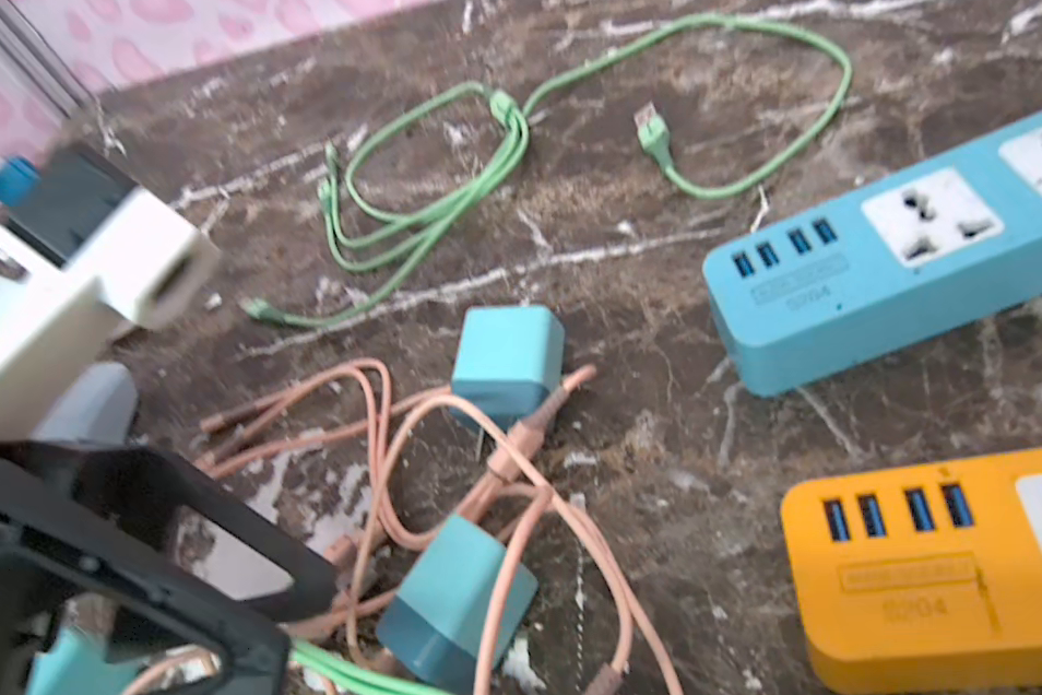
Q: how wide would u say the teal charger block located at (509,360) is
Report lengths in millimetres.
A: 45 millimeters.
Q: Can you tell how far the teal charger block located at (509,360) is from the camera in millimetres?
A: 300 millimeters.
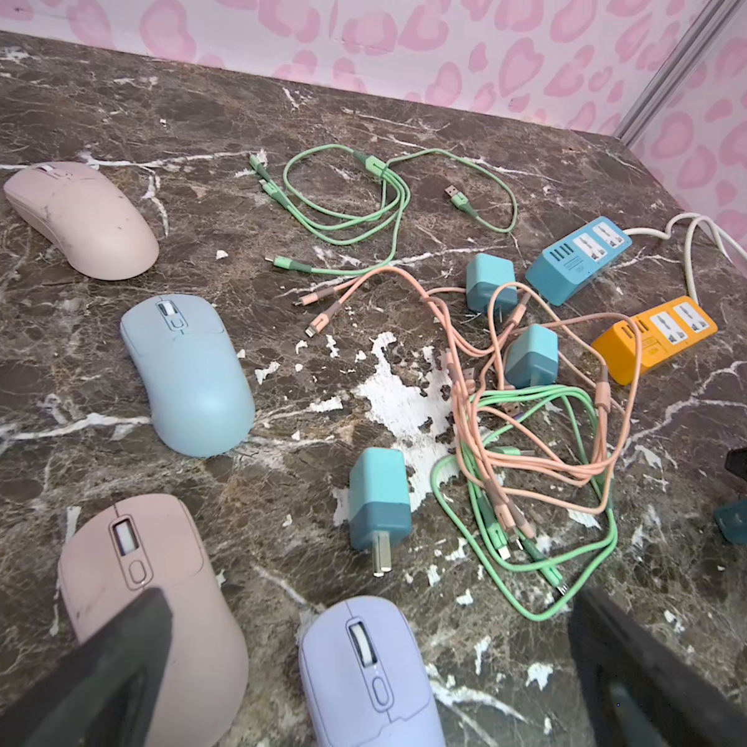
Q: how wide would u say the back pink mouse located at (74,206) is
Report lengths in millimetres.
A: 55 millimeters.
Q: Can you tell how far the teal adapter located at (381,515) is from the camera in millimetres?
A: 225 millimeters.
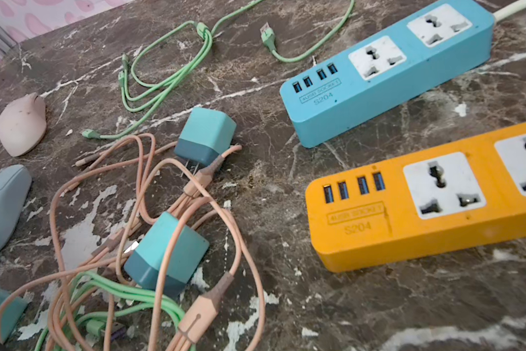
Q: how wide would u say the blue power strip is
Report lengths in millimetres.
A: 56 millimeters.
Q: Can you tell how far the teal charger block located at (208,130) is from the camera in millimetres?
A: 285 millimeters.
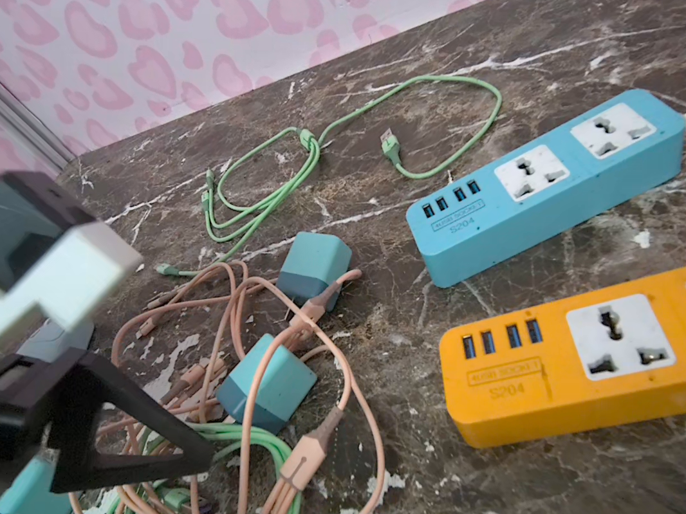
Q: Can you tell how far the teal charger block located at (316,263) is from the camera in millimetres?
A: 296 millimeters.
